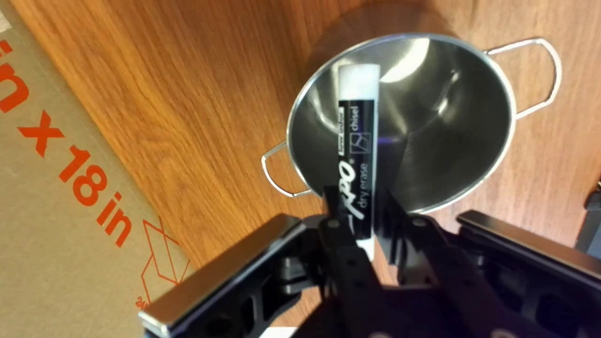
distance from camera to the spot at pixel (155, 228)? A rough figure will do. -> 32 centimetres
how far behind the spot at pixel (355, 160), depth-wise, is the spot at pixel (42, 188)? A rough figure will do. -> 6 centimetres
need distance the marker at (358, 126) to the spot at pixel (42, 188)
A rough figure will do. -> 20 centimetres
